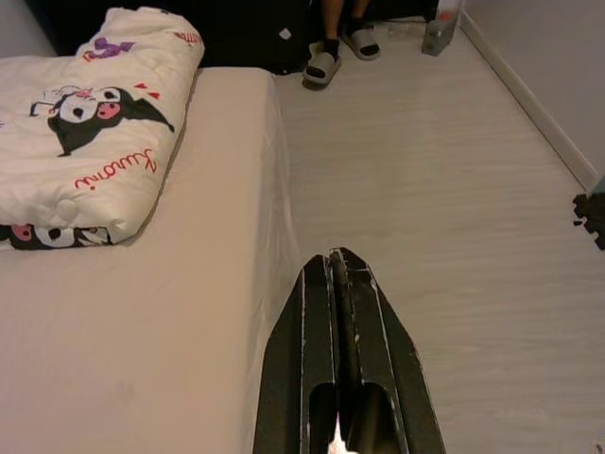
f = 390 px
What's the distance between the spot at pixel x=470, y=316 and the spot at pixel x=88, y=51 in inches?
about 41.7 inches
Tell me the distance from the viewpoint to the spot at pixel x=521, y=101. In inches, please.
about 55.0 inches
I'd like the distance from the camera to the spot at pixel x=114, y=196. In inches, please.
about 22.8 inches
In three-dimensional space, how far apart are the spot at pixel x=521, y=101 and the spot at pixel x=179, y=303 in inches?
about 55.2 inches
